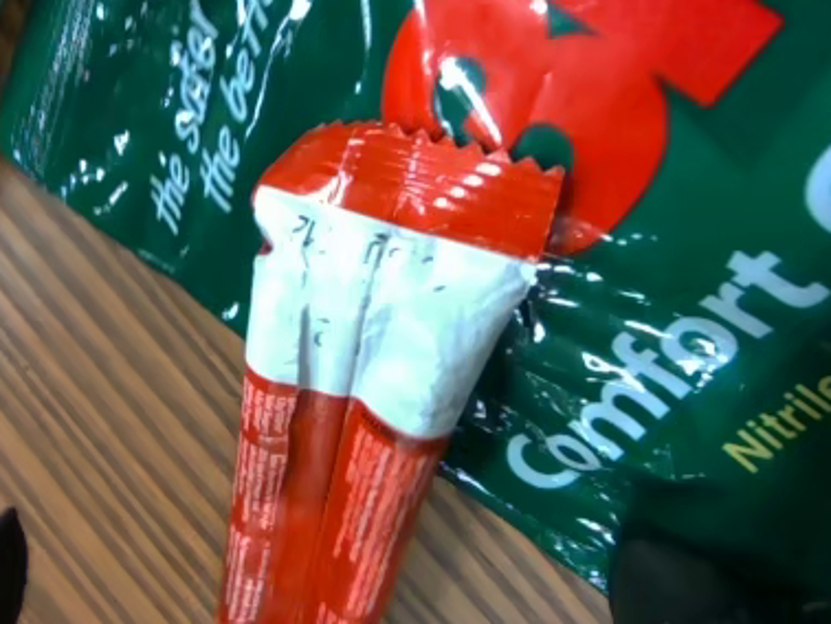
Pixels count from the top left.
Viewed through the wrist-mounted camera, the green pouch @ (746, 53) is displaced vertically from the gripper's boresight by 6.4 cm up.
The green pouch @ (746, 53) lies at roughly 6.3 cm from the camera.
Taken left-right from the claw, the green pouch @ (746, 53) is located 3.8 cm right.
